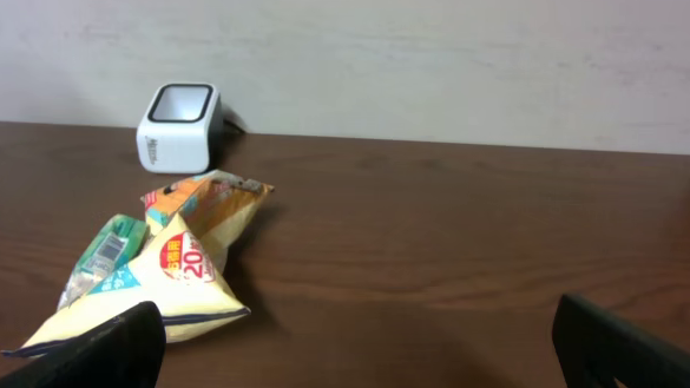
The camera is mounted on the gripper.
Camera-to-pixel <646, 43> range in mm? Somewhere near 515 mm.
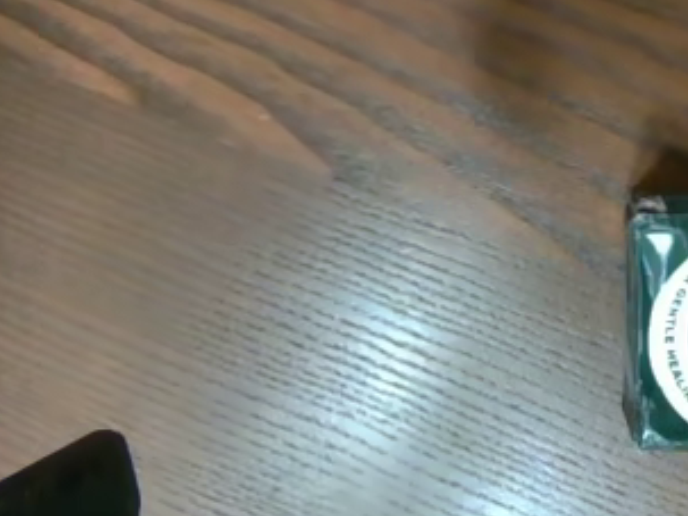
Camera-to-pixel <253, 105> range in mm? Somewhere near 212 mm.
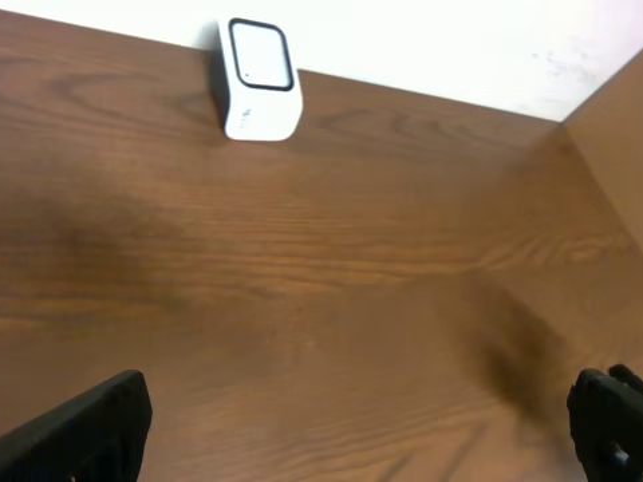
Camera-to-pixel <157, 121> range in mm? Somewhere near 490 mm.
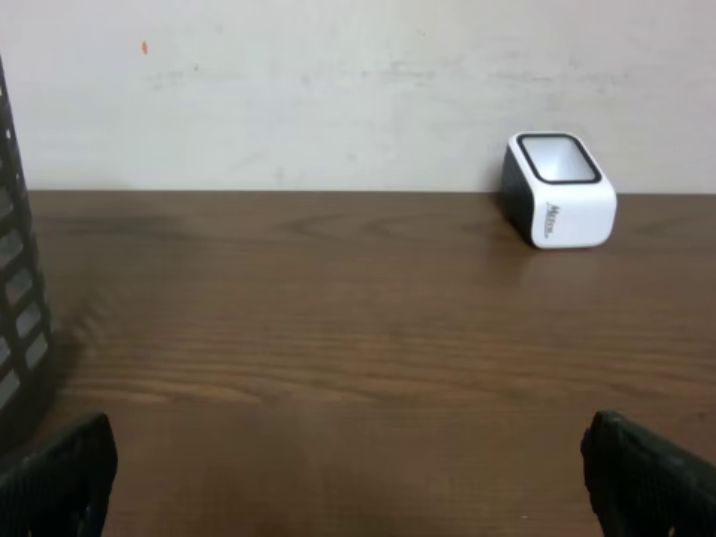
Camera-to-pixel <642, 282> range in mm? Somewhere near 457 mm.
